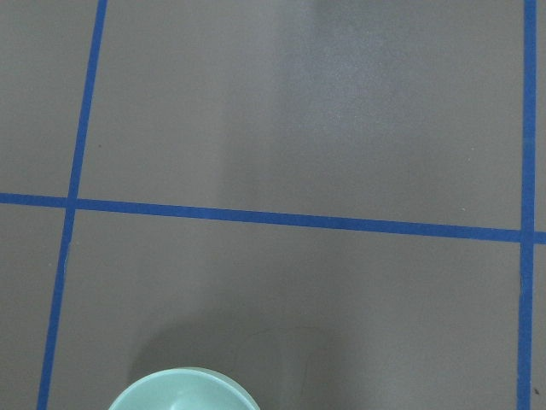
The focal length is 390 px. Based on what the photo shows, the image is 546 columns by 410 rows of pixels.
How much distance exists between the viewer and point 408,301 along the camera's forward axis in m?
0.33

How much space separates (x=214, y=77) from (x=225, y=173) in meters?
0.09

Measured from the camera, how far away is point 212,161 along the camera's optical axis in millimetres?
361

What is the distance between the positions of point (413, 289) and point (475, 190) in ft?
0.32

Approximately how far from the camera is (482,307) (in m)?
0.32

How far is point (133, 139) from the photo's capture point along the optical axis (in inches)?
14.72

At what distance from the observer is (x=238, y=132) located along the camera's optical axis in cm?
36.1

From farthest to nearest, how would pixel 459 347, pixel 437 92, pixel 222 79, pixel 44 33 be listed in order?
pixel 44 33, pixel 222 79, pixel 437 92, pixel 459 347

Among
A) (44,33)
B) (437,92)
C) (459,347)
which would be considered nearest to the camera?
(459,347)

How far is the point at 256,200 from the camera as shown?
0.35 meters

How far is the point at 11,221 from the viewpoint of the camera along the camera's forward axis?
1.249 ft

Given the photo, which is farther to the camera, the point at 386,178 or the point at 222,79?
the point at 222,79

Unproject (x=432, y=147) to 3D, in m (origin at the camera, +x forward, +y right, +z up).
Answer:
(0.337, 0.136, 0.048)

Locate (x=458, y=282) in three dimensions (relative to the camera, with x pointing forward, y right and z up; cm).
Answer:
(32.2, 15.2, -6.4)

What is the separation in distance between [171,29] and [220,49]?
56 mm

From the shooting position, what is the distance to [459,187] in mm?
330

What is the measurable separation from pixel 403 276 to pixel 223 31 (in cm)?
27.8

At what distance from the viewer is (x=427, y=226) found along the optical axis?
33.0 centimetres

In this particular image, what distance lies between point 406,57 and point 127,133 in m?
0.27

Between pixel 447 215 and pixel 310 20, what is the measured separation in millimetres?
215

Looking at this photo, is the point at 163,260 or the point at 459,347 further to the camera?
the point at 163,260

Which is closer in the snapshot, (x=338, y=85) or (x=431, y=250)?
(x=431, y=250)

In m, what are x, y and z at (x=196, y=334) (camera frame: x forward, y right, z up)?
(0.344, -0.067, -0.114)
